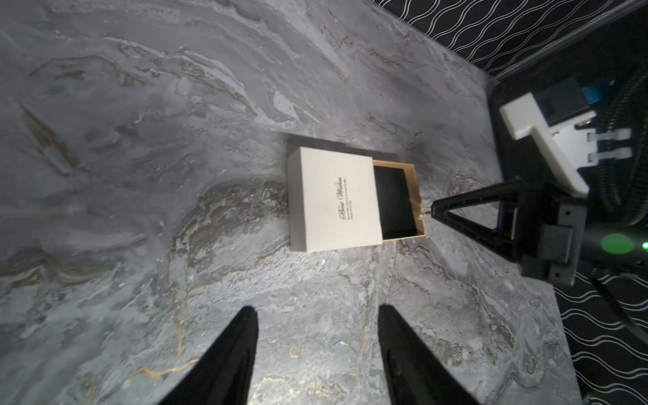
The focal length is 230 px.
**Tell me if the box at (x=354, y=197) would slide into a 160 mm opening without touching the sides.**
yes

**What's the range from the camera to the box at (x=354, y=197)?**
about 23.4 cm

